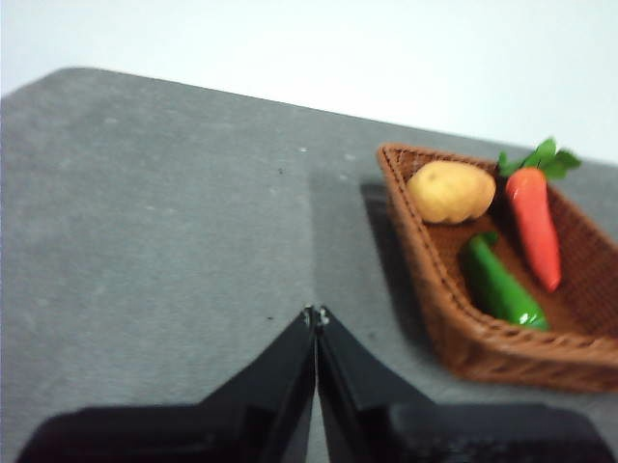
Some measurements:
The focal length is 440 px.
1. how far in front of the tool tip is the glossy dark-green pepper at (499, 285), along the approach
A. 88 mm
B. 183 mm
B. 183 mm
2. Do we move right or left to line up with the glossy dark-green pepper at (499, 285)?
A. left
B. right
B. right
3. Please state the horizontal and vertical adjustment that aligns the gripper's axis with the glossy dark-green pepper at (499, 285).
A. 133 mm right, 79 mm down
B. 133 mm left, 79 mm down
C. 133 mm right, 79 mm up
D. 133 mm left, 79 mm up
A. 133 mm right, 79 mm down
